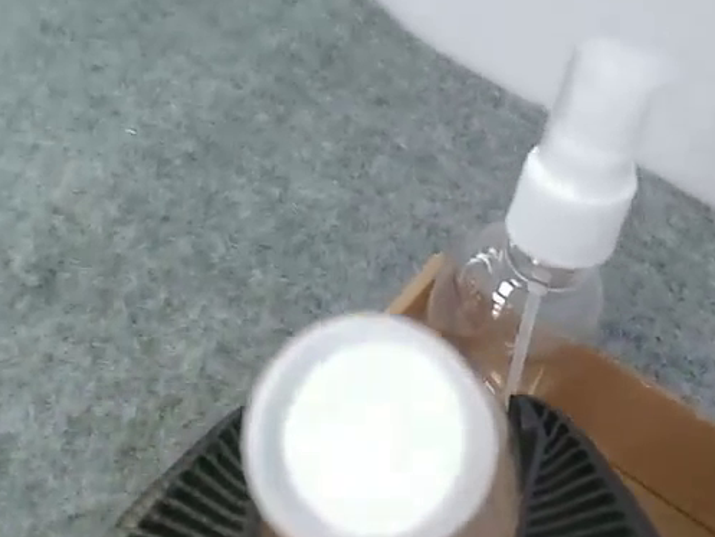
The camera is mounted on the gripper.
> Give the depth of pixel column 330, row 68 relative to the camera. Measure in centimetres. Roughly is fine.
33 centimetres.
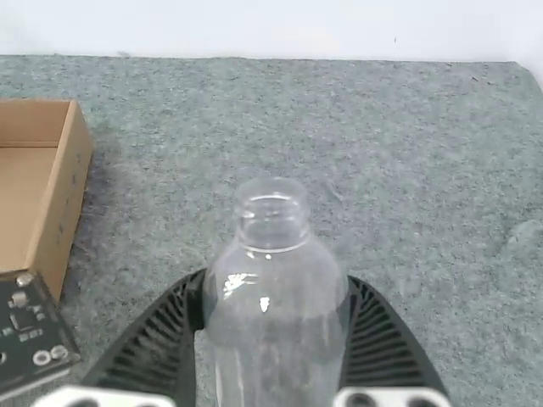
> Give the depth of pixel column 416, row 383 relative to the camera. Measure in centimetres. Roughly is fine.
8 centimetres.
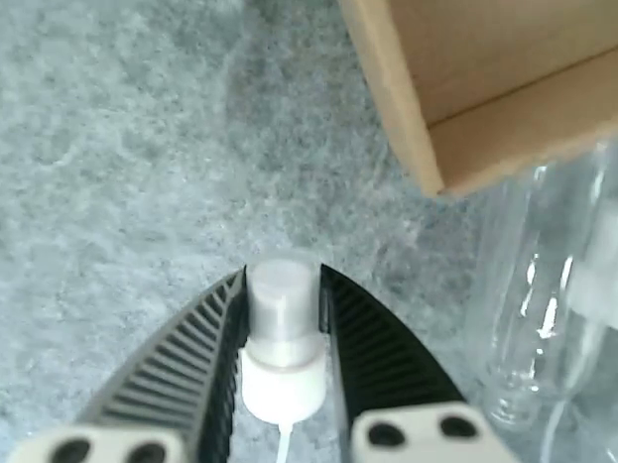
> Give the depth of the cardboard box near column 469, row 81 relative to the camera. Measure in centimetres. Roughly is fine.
14 centimetres.
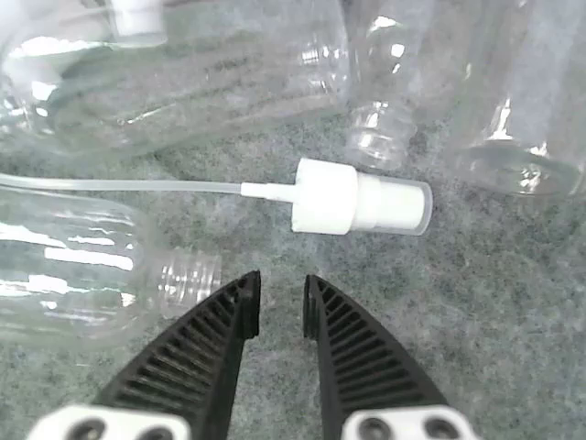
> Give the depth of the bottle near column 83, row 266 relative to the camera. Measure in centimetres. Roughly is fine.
14 centimetres.
